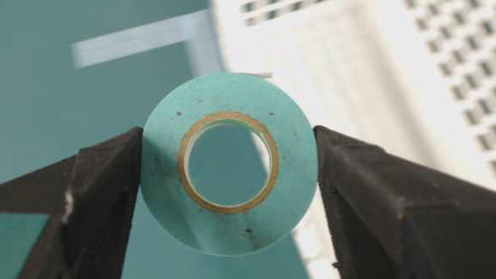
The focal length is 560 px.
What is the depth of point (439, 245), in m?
0.081
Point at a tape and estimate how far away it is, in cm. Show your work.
Location: (206, 101)
Edges: (229, 73), (229, 255)
Size in pixels = 255 - 73 = 182 px
Physical size: about 5.2 cm
Depth = focal length * physical size / size in pixels = 560 * 5.2 / 182 = 16.0 cm
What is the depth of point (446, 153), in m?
0.325
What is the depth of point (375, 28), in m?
0.351
